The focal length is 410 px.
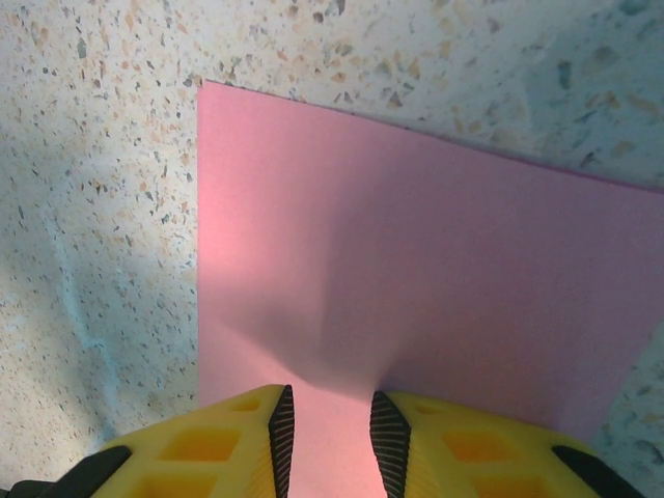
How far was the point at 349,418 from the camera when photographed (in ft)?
0.320

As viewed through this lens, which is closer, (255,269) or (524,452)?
(524,452)

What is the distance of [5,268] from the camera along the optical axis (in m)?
0.188

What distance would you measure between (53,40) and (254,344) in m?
0.104

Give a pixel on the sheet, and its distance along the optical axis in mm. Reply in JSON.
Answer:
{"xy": [415, 270], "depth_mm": 77}

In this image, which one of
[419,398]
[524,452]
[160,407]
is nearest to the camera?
[524,452]

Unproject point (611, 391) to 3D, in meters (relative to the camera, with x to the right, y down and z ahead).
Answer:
(0.045, 0.022, 0.065)

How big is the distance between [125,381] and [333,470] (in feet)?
0.314

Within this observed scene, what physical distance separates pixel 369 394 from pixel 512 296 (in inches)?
1.60

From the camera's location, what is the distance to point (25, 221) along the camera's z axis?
6.36 inches

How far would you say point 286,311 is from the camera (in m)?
0.098

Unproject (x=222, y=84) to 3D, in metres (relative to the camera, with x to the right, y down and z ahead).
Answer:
(-0.024, -0.037, 0.088)

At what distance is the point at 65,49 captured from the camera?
0.113 m

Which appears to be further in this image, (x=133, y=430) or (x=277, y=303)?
(x=133, y=430)

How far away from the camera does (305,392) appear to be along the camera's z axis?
4.08 inches

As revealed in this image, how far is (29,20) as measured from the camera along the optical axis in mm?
118

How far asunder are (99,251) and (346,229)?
0.099 m

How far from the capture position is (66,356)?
180 millimetres
